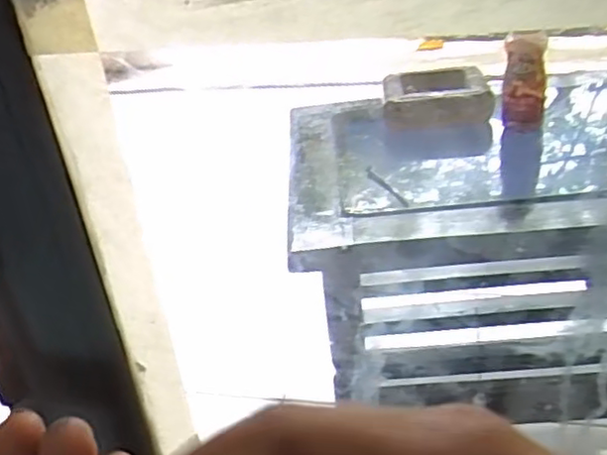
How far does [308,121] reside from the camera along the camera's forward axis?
1005mm

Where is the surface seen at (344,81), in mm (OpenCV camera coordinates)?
(162, -575, 2650)

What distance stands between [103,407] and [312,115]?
2.639 feet

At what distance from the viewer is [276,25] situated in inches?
7.51

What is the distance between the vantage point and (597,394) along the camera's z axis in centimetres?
24.7

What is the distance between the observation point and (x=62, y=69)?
0.693 ft

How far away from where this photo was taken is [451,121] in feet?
3.025

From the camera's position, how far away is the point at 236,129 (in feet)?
6.532

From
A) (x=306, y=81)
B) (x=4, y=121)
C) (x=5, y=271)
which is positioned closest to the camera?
(x=4, y=121)

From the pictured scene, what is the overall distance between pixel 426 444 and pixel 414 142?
0.787m

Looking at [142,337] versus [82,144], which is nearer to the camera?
[82,144]

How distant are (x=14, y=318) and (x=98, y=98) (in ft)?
0.326

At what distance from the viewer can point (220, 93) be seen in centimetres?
236.2

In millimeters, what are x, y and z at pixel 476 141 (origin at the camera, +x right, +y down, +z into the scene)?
(221, -110, 865)

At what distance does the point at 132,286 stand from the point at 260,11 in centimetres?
12.1

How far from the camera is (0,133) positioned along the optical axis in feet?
0.724

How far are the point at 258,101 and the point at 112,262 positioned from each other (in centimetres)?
221.1

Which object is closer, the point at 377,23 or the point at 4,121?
the point at 377,23

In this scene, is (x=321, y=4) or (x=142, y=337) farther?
(x=142, y=337)

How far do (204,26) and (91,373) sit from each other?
0.155 m

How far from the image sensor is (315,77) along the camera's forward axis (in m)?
2.722

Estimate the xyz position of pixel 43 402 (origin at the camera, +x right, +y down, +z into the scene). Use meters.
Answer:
(-0.107, 0.072, 0.273)

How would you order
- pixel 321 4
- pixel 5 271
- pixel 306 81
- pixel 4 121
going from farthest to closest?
pixel 306 81
pixel 5 271
pixel 4 121
pixel 321 4
